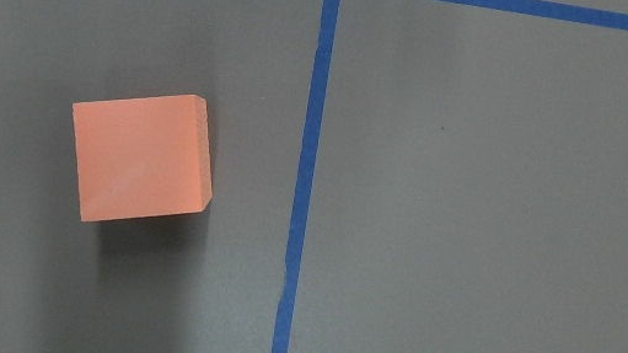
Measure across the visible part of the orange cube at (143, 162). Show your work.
Actual span ≈ 6.0 cm
Edges: (139, 99), (148, 216)
Span in the image = √((148 − 139)² + (216 − 99)²) = 117 px
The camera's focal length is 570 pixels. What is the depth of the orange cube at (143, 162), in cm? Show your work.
Depth = focal length × actual span ÷ span in the image = 570 × 6.0 ÷ 117 = 29.2 cm
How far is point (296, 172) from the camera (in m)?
0.36
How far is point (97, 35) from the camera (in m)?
0.35
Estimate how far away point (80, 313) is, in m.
0.35
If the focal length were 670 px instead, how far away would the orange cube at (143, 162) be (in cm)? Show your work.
Depth = focal length × actual span ÷ span in the image = 670 × 6.0 ÷ 117 = 34.4 cm
